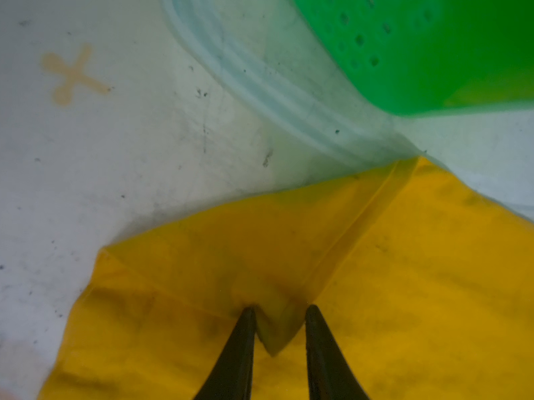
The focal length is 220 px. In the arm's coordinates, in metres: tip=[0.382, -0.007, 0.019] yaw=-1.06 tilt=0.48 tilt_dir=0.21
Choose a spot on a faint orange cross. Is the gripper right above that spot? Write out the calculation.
Faint orange cross: pixel (52, 63)
Where the gripper would land: (278, 316)
Error right in the image: about -0.085 m
Error up in the image: about 0.097 m
Image right, in the arm's axes = (cos(yaw), sin(yaw)) = (cos(-1.06), sin(-1.06)) = (0.489, -0.872)
Image up, in the arm's axes = (-sin(yaw), cos(yaw)) = (0.872, 0.489)
Move = error right * image right + error up * image up = -0.085 * (0.489, -0.872) + 0.097 * (0.872, 0.489) = (0.043, 0.122) m
Goal = tip + move = (0.382, -0.007) + (0.043, 0.122) = (0.425, 0.115) m
Distance to move = sqrt(0.043^2 + 0.122^2) = 0.129 m
Lined up (within 0.02 m)? 0.129 >= 0.02, so no
